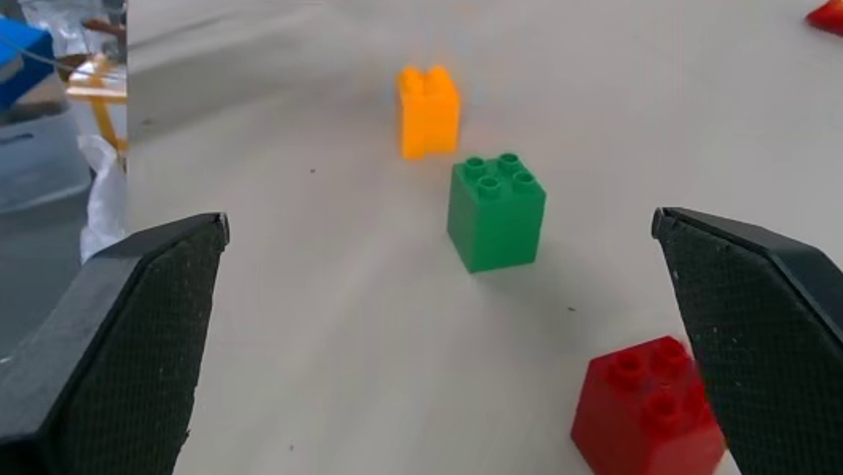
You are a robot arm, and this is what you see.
- Could you tell me whether the green cube at (496,198) would fit into a gap 9.9cm wide?
(A) No
(B) Yes
- B
- In this picture, how far from the camera is the green cube at (496,198)?
(A) 25cm
(B) 44cm
(C) 14cm
- A
